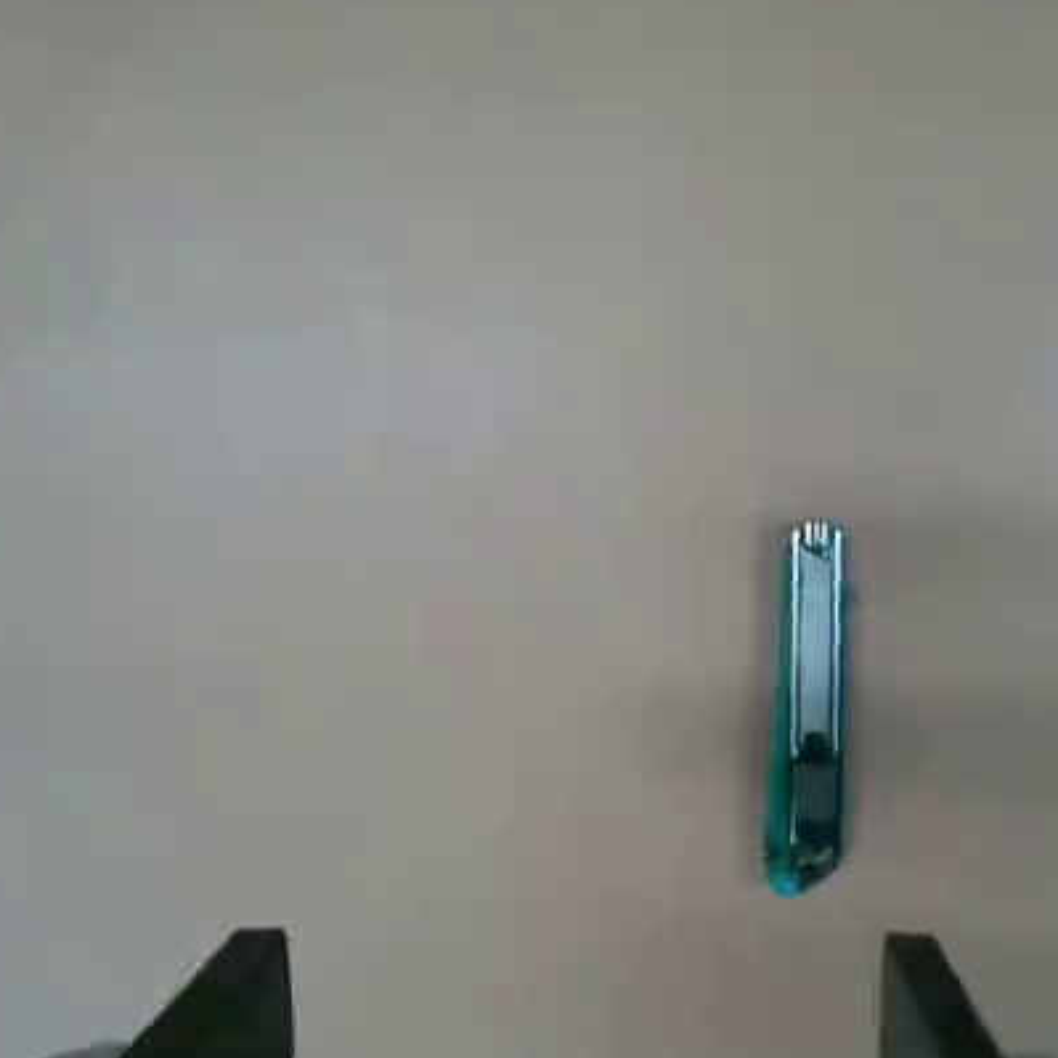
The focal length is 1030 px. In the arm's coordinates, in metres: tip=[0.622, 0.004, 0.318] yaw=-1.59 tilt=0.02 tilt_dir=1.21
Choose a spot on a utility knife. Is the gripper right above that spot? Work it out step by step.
Utility knife: pixel (815, 711)
Where the gripper would land: (651, 643)
Error right in the image ~ 0.074 m
Error up in the image ~ -0.028 m
Image right, in the arm's axes = (cos(yaw), sin(yaw)) = (cos(-1.59), sin(-1.59)) = (-0.019, -1.000)
Image up, in the arm's axes = (-sin(yaw), cos(yaw)) = (1.000, -0.019)
Move = error right * image right + error up * image up = 0.074 * (-0.019, -1.000) + (-0.028) * (1.000, -0.019) = (-0.029, -0.073) m
Goal = tip + move = (0.622, 0.004) + (-0.029, -0.073) = (0.593, -0.069) m
Length of the move = sqrt((-0.029)**2 + (-0.073)**2) = 0.079 m
Lined up (within 0.02 m)? 0.079 >= 0.02, so no
